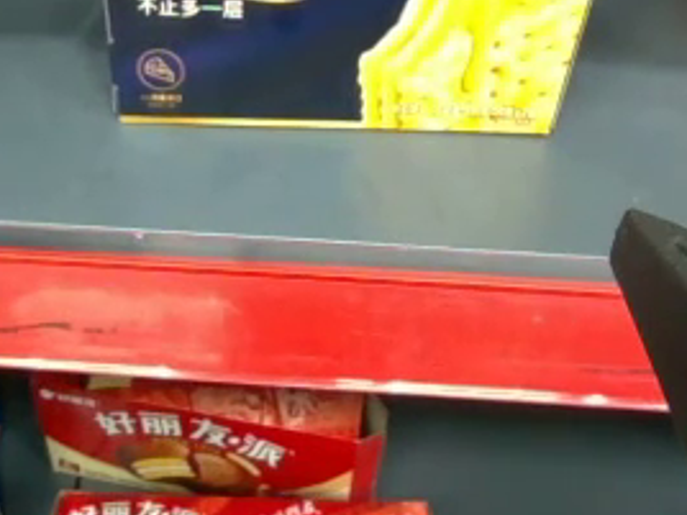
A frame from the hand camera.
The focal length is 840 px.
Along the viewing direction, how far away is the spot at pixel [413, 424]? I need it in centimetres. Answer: 70.3cm.
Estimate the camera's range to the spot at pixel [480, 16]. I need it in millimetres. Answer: 301mm.
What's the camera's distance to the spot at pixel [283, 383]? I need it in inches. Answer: 11.1in.
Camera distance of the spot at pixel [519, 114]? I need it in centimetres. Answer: 32.7cm.
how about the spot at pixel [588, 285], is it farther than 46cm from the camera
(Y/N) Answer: N.
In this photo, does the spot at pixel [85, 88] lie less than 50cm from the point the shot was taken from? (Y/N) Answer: Y.
